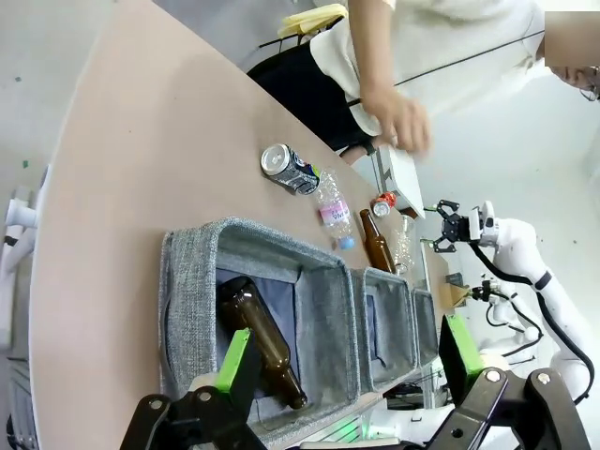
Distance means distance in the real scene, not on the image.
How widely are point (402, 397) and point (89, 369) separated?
217.4cm

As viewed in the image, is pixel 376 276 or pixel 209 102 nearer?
pixel 209 102

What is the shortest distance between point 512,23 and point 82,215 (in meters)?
0.82

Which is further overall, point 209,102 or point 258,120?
point 258,120

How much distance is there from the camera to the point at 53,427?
0.18 m

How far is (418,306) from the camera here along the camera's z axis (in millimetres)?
1082

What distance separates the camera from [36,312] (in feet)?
0.66

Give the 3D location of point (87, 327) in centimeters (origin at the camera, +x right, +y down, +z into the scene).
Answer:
(-18.5, 7.2, 23.9)

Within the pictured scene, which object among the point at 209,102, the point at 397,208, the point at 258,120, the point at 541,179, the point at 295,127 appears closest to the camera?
the point at 209,102

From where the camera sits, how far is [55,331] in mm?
212

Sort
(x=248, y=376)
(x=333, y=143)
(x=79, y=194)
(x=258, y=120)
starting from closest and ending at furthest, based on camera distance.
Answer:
(x=248, y=376) < (x=79, y=194) < (x=258, y=120) < (x=333, y=143)

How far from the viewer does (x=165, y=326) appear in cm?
29.7

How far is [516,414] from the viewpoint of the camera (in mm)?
84

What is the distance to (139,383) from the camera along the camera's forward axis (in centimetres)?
26.9

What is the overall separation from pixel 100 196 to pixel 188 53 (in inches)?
10.41

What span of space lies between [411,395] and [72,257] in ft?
7.25

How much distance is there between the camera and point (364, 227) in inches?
32.59

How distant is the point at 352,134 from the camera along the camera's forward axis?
0.84m

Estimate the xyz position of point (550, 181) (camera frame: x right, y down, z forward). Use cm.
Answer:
(266.1, -66.8, 298.6)

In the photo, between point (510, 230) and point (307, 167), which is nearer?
point (307, 167)

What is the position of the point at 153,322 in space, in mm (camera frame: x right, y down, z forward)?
(-150, 78, 301)

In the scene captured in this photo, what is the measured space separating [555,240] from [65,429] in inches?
151.36

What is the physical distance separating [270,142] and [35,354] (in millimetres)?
477
